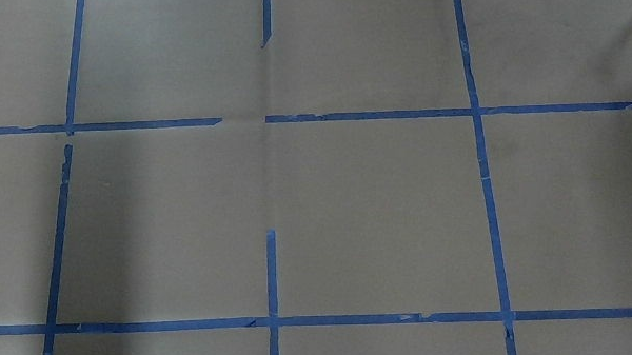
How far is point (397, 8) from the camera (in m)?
0.94
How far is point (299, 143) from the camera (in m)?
0.87
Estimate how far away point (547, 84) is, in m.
0.88
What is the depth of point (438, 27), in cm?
92.6
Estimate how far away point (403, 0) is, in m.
0.94
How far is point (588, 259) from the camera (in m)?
0.80
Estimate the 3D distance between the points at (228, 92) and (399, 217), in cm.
25.5
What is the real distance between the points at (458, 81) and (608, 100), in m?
0.17
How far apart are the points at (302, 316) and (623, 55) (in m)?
0.51
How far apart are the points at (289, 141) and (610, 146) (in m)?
0.37
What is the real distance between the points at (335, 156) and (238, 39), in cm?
20.0
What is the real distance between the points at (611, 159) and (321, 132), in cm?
33.1
